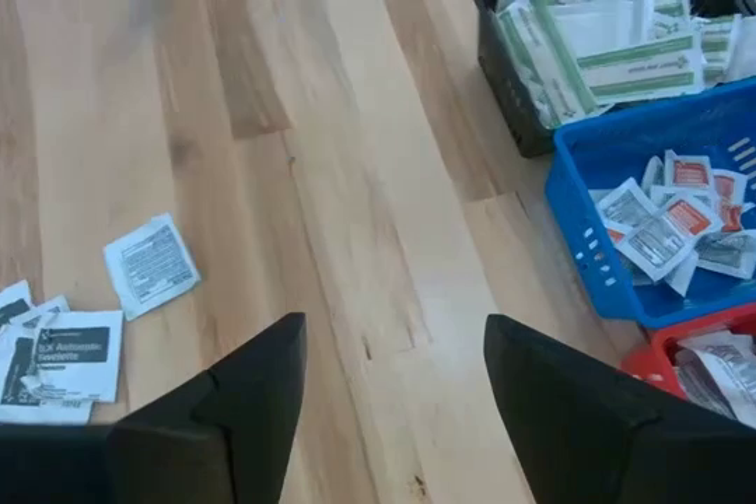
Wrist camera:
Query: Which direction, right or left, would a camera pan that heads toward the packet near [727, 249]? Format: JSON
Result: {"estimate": "right"}
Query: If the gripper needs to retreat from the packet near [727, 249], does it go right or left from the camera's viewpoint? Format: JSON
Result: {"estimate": "left"}
